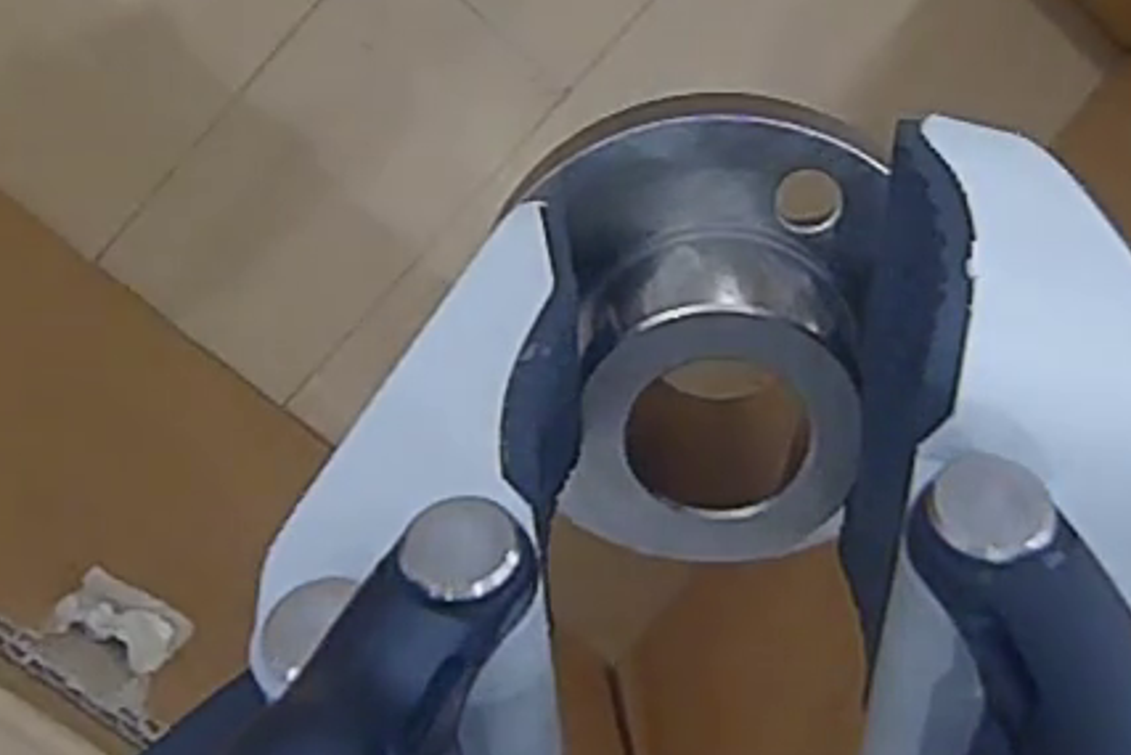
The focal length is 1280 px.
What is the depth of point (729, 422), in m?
0.135
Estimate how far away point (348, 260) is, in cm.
32.2
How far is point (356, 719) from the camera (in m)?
0.077
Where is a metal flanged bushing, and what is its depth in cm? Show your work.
Location: (719, 229)
Endpoints: (666, 554), (715, 99)
Apparent size = √((715 − 666)² + (554 − 99)²) = 458 px
Real size ≈ 4.9 cm
Depth = focal length × real size ÷ apparent size = 1280 × 4.9 ÷ 458 = 13.7 cm
